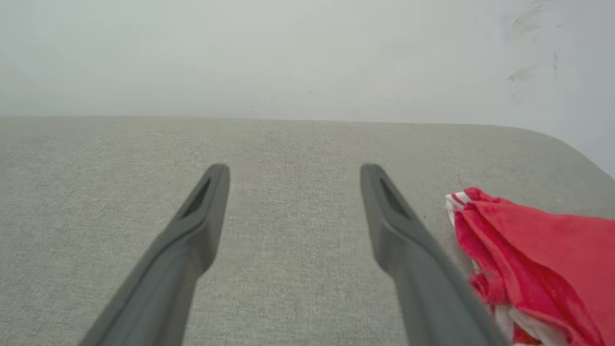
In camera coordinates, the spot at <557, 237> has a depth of 9 inches.
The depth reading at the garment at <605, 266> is 8 inches.
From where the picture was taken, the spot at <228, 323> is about 8 inches away.
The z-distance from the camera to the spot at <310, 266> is 10 inches.
